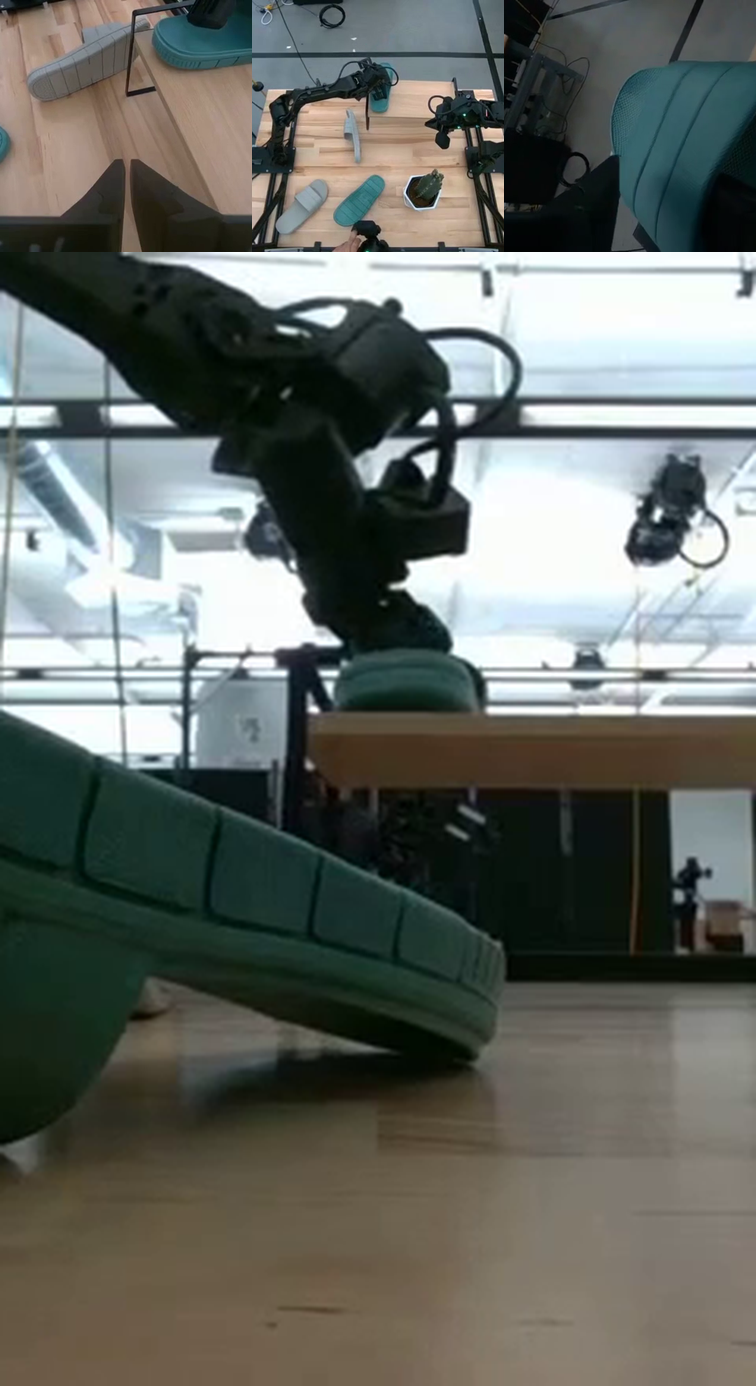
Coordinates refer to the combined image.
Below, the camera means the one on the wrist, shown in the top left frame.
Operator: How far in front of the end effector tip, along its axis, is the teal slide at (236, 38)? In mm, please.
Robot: about 208 millimeters
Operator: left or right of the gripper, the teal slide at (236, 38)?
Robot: right
